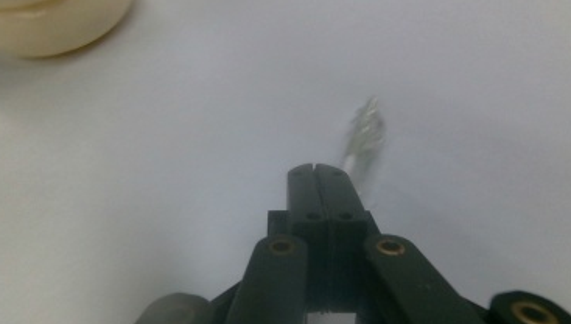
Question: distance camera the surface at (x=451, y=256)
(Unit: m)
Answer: 0.135 m

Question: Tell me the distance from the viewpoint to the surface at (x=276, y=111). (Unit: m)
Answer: 0.176 m

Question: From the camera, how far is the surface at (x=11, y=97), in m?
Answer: 0.188 m

